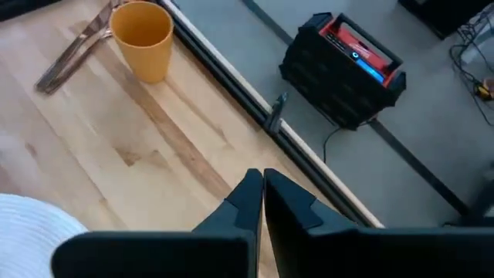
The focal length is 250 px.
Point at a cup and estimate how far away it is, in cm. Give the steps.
Position in the image: (141, 22)
Opposite edges: (121, 52), (172, 28)
Apparent size = sqrt((172 - 121)^2 + (52 - 28)^2) = 56 px
Real size ≈ 7.5 cm
Distance from the camera = focal length * real size / apparent size = 250 * 7.5 / 56 = 33.5 cm
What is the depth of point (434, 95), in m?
1.653
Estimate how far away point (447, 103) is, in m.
1.646
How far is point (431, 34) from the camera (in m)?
1.884
